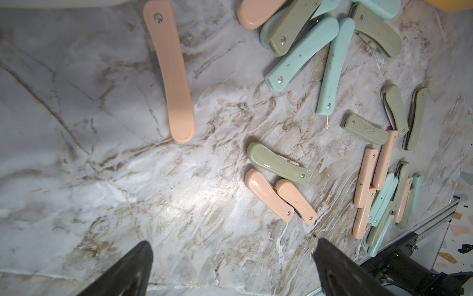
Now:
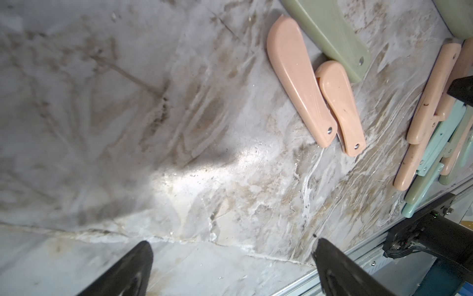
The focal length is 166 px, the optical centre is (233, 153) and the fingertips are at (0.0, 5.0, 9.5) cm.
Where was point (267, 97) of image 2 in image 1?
[247, 201]
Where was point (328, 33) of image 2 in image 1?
[279, 171]
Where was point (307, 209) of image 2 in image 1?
[282, 258]
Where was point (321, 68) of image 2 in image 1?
[278, 184]
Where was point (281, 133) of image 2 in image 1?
[257, 217]
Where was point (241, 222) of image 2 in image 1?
[234, 272]
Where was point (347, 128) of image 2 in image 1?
[301, 209]
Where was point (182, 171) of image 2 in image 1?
[199, 246]
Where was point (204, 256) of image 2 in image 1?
[210, 295]
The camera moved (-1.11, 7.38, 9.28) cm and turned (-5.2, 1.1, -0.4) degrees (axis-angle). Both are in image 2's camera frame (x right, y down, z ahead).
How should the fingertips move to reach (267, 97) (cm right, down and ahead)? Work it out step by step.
In image 1: (247, 201)
Lens distortion: small, but non-square pixels can throw off triangulation
Depth ≈ 11.7 cm
Right of the camera ≈ 2.4 cm
Down from the camera ≈ -3.7 cm
Offset = (right, down, depth) - fingertips = (2.4, -3.7, 11.7) - (0.0, 5.0, 9.5) = (2.4, -8.7, 2.2) cm
Between the fingers? no
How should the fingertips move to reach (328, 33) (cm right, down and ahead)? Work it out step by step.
In image 1: (279, 171)
Lens distortion: small
With the camera's turn undone = (279, 171) rotated by (5.2, -1.1, 0.4) degrees = (275, 156)
Shift in y = 156 - 33 = 123 px
Pixels from centre = 156 - 153 = 3 px
Depth = (focal length × move down - pixels from centre × move ahead) / shift = (166 × 7.38 - 3 × 9.28) / 123 = (1225.08 - 27.84) / 123 = 1197.24 / 123 = 9.7 cm
Right of the camera ≈ 5.6 cm
Down from the camera ≈ -6.6 cm
Offset = (right, down, depth) - fingertips = (5.6, -6.6, 9.7) - (0.0, 5.0, 9.5) = (5.6, -11.6, 0.2) cm
Between the fingers? no
